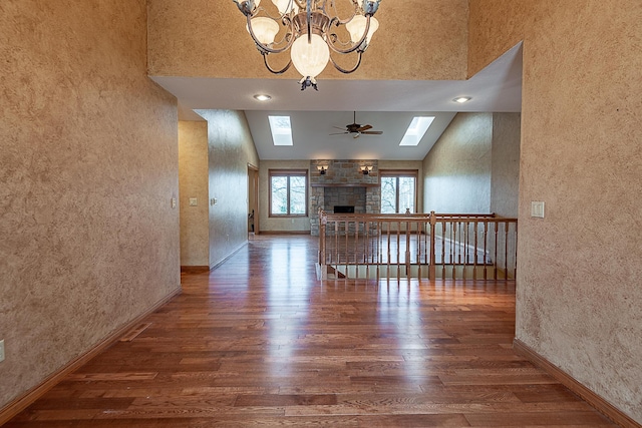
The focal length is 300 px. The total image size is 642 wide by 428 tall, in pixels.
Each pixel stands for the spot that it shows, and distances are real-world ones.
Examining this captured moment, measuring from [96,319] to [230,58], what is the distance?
2.52m

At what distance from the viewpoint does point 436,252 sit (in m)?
7.32

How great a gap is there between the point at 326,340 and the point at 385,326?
61 cm

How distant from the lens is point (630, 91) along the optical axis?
1519mm

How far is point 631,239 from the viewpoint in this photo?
1.51 m

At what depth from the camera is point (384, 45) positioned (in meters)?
2.96

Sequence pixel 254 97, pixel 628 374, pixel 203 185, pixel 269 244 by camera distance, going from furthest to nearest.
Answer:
pixel 269 244 → pixel 203 185 → pixel 254 97 → pixel 628 374

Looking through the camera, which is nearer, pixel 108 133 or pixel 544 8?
pixel 544 8

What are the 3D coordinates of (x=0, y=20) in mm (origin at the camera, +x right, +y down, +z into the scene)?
(-1655, -1000, 1568)

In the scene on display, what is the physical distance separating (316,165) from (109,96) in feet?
24.4

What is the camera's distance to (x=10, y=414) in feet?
5.37

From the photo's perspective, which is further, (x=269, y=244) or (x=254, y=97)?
(x=269, y=244)

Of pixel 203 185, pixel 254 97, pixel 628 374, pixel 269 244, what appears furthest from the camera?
pixel 269 244

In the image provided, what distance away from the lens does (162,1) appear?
2.90 m

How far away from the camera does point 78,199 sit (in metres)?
2.11

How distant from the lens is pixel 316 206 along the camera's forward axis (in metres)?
9.86

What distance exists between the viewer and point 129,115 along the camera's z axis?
270cm

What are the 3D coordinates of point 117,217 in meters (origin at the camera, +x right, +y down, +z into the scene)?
(-1.70, 0.03, 2.55)

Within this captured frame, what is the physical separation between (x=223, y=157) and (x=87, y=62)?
11.8ft

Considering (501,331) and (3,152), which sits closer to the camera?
(3,152)

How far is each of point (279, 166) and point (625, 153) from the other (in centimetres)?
894

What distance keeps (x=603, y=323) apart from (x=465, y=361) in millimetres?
864

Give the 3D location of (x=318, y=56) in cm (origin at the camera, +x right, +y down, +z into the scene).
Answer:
(-2, -100, 194)
